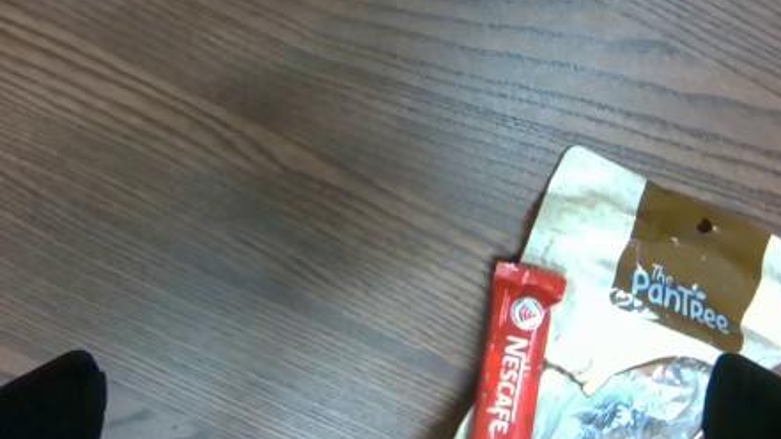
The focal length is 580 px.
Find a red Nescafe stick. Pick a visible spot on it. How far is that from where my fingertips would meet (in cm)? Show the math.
Where the fingertips would meet: at (393, 384), depth ~ 9.5 cm
Red Nescafe stick: at (528, 289), depth ~ 27.5 cm
Forward = object depth - fingertip depth = 27.5 - 9.5 = 18.0 cm
Right of the fingertips ~ 6.3 cm
Down from the fingertips ~ 1.8 cm
Straight-line distance = sqrt(forward**2 + right**2 + down**2) = sqrt(18.0**2 + 6.3**2 + 1.8**2) = 19.2 cm
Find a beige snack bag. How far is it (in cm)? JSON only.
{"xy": [693, 287], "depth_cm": 27.7}
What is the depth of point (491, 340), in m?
0.278
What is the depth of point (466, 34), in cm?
27.2
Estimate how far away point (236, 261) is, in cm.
28.7
